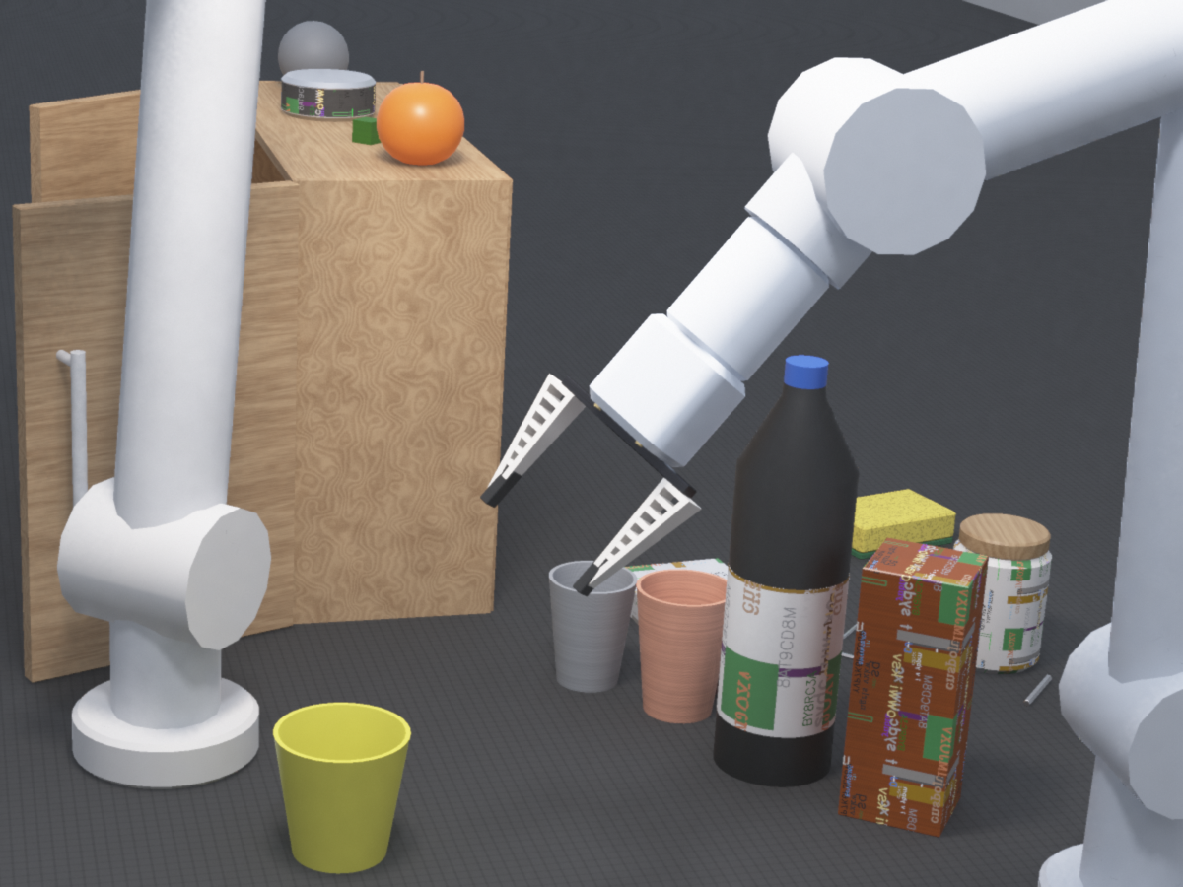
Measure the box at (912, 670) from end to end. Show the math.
Physical size: about 20.1 cm
Edges: (894, 827), (927, 545)
Size in pixels = sqrt((927 - 894)^2 + (827 - 545)^2) = 284 px
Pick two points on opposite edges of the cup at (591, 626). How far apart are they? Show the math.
Physical size: about 5.9 cm
Edges: (552, 619), (626, 634)
Size in pixels = sqrt((626 - 552)^2 + (634 - 619)^2) = 76 px
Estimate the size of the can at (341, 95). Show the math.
Physical size: about 8.4 cm
Edges: (281, 95), (375, 95)
Size in pixels = 375 - 281 = 94 px
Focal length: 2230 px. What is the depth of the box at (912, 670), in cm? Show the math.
Depth = focal length * physical size / size in pixels = 2230 * 20.1 / 284 = 157.8 cm
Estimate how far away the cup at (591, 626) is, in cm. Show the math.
Depth = focal length * physical size / size in pixels = 2230 * 5.9 / 76 = 173.1 cm
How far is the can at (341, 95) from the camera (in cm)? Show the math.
Depth = focal length * physical size / size in pixels = 2230 * 8.4 / 94 = 199.3 cm
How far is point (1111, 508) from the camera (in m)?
2.263
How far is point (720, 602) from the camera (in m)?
1.691
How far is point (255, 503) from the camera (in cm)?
179.9
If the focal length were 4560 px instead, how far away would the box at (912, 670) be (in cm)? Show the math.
Depth = focal length * physical size / size in pixels = 4560 * 20.1 / 284 = 322.7 cm
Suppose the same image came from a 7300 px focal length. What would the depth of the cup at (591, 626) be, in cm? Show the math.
Depth = focal length * physical size / size in pixels = 7300 * 5.9 / 76 = 566.7 cm
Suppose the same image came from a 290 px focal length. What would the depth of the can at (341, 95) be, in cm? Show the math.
Depth = focal length * physical size / size in pixels = 290 * 8.4 / 94 = 25.9 cm
